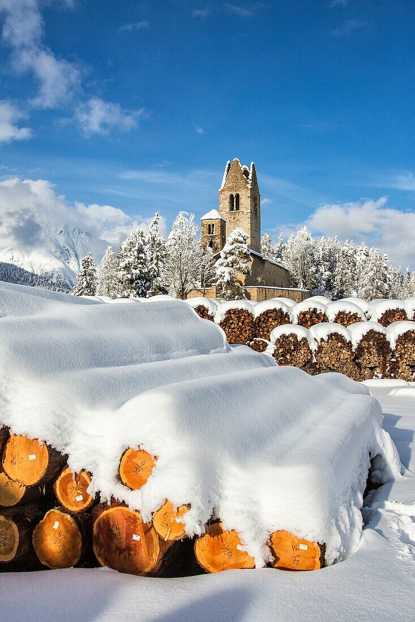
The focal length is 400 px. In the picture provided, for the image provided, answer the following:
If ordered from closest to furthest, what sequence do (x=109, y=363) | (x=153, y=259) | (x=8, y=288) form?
(x=109, y=363) < (x=8, y=288) < (x=153, y=259)

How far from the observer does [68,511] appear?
7.29 feet

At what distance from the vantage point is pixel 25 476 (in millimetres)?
2213

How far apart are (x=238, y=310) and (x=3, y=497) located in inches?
306

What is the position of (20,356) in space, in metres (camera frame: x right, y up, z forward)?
(-1.15, -0.28, 2.48)

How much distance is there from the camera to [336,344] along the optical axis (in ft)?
27.8

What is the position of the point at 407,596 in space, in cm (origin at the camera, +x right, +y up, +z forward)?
(85, -122, 172)

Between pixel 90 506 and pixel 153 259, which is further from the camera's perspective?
pixel 153 259

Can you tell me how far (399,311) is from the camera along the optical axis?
30.5ft

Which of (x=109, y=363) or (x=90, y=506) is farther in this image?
(x=109, y=363)

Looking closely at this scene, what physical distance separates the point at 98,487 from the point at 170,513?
46 cm

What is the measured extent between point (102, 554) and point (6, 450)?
78 cm

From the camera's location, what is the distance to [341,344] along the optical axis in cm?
849

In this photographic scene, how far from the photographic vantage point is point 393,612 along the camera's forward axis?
164 cm

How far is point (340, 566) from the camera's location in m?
1.95

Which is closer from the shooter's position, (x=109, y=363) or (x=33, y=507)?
(x=33, y=507)

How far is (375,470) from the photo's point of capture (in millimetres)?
3371

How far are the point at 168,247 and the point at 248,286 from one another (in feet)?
30.0

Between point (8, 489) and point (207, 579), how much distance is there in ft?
3.91

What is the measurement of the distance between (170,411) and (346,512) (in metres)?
1.08

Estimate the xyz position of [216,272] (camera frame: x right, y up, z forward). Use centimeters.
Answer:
(71, 299, 3153)

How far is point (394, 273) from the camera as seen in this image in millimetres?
57844

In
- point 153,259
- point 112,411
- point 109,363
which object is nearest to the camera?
point 112,411
